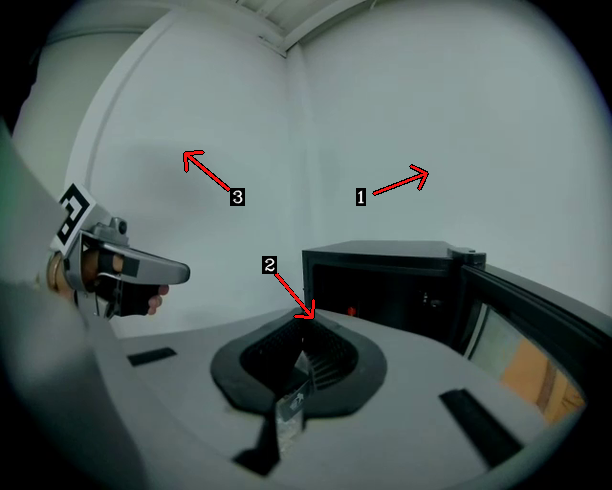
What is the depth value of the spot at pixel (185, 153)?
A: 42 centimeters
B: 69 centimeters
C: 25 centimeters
A

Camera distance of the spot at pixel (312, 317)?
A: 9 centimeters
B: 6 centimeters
A

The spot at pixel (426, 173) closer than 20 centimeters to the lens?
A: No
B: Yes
A

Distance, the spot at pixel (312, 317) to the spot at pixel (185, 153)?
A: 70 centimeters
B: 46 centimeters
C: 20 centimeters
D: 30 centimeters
A

